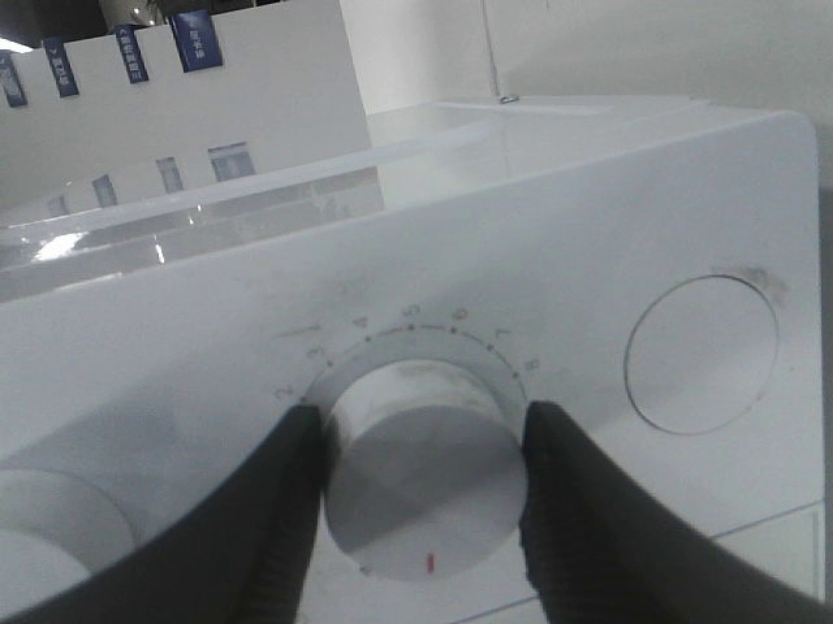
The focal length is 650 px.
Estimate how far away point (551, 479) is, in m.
0.10
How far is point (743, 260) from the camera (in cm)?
13.4
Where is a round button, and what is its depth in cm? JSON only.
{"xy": [703, 355], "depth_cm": 13.8}
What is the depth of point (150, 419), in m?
0.12
